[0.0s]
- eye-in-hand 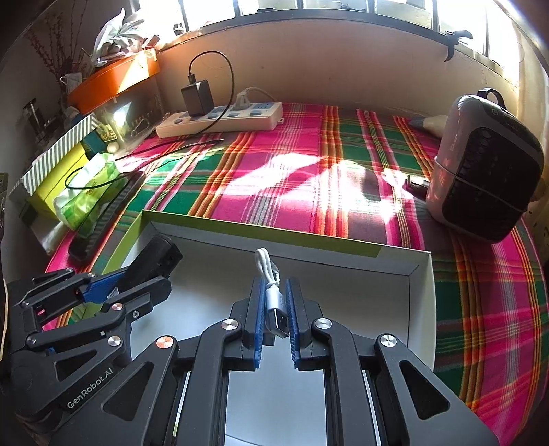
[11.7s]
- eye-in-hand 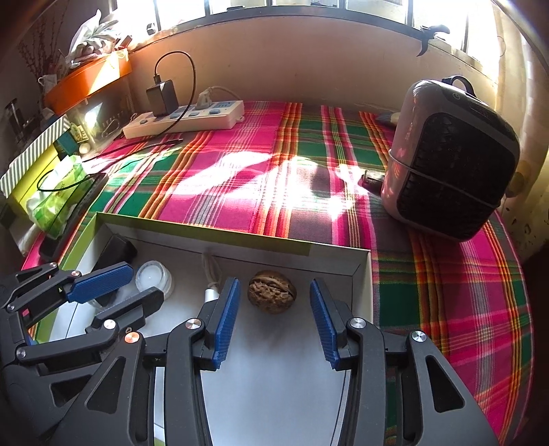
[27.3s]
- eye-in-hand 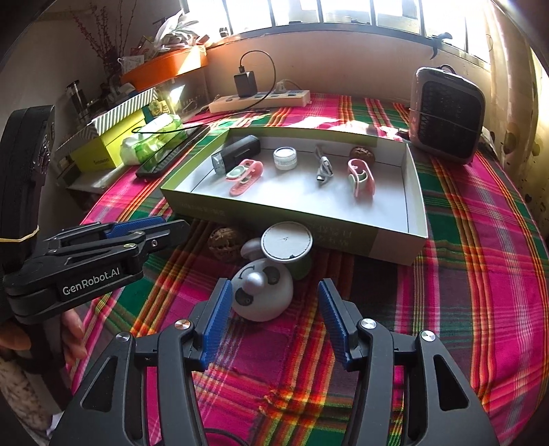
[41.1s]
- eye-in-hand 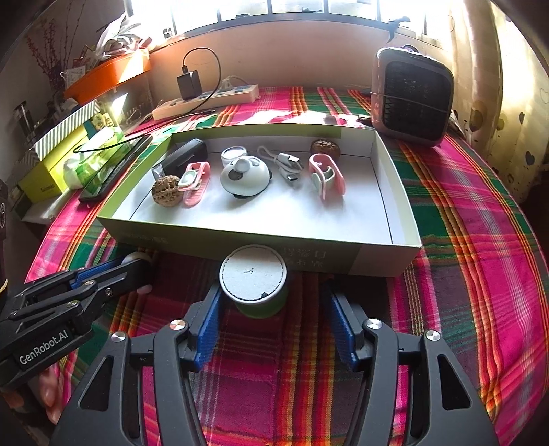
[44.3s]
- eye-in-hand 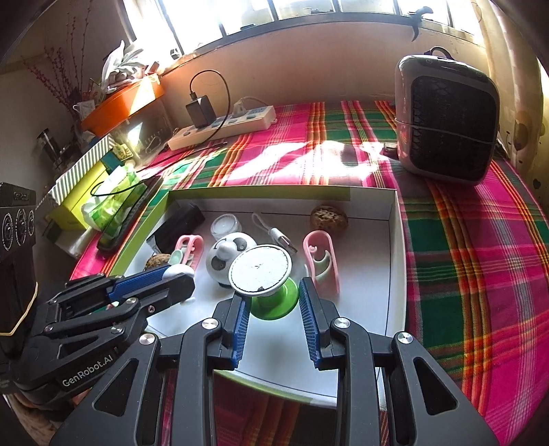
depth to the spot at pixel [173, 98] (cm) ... 49.1
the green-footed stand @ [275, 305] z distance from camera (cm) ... 11.3
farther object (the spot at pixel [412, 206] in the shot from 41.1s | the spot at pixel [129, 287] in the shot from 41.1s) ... spot at pixel [412, 206] in the shot from 41.1s
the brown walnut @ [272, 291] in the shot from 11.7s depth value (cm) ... 11.9
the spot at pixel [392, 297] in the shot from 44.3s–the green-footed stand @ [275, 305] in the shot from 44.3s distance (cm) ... 7.9
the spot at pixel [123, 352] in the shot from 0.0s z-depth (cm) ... 6.6
